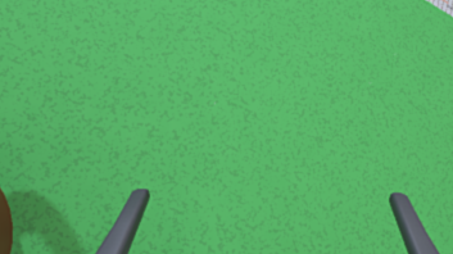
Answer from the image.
<question>fingertips to the surface at (x=175, y=143) under 3 centimetres?</question>
<answer>No.</answer>
